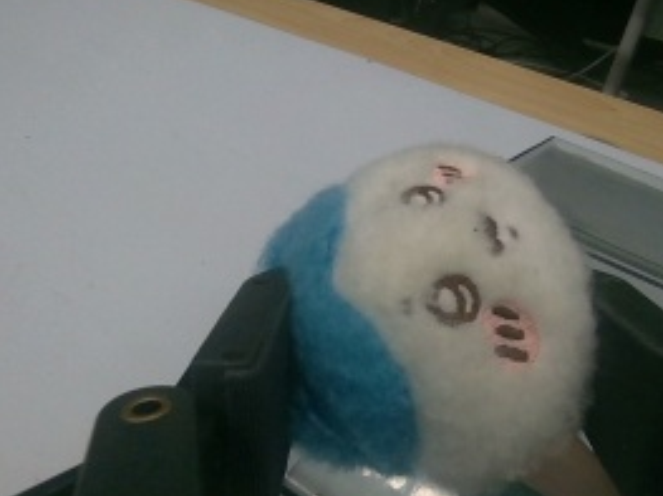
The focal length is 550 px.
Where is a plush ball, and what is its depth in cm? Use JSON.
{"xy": [427, 255], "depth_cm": 7.0}
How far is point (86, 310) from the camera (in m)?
0.21
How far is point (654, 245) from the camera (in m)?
0.24
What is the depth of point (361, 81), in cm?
33.8
